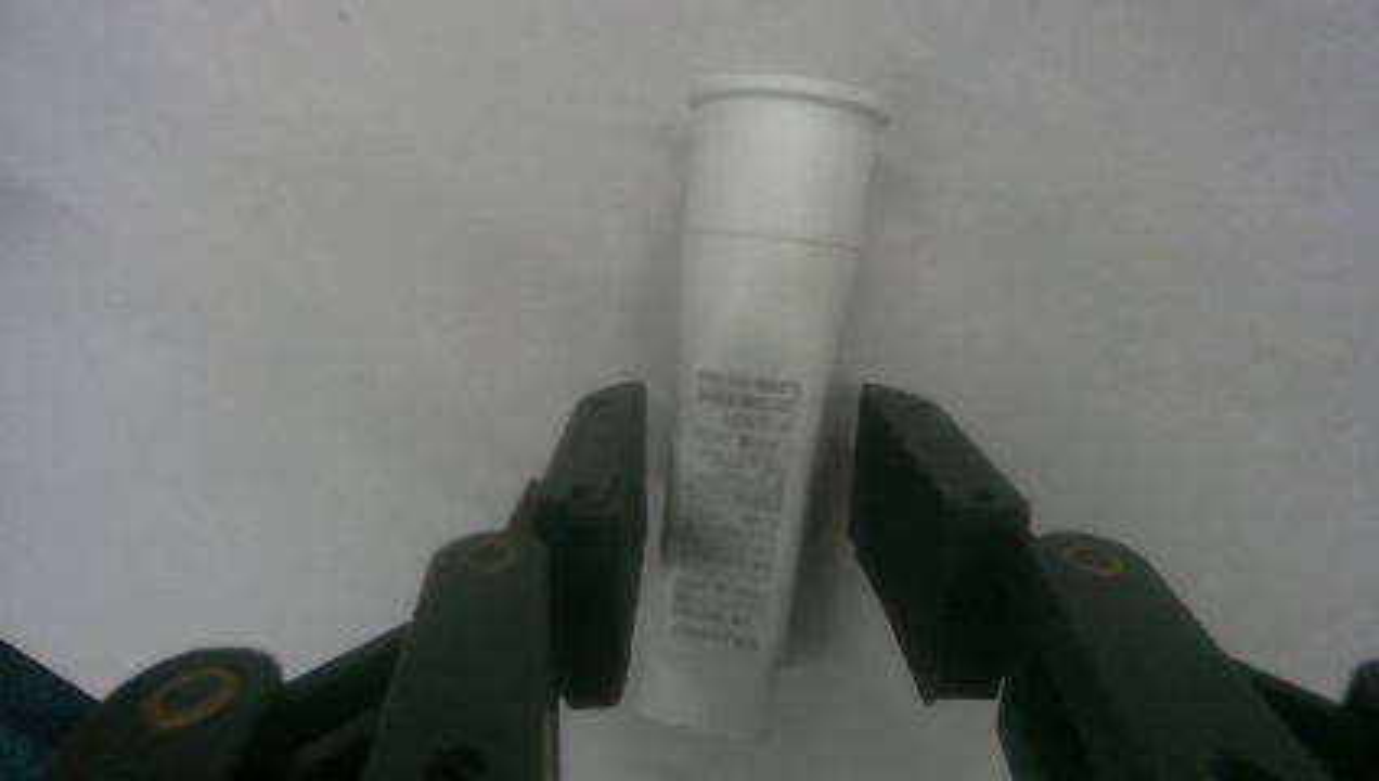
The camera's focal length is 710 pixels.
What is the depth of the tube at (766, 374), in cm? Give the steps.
True span ≈ 8.8 cm
Edge pixels: (737, 732), (791, 77)
Span in pixels = √((791 - 737)² + (732 - 77)²) = 657 px
Depth = focal length · true span / span in pixels = 710 · 8.8 / 657 = 9.5 cm
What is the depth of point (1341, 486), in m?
0.102
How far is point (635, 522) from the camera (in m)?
0.086
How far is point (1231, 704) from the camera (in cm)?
4.8
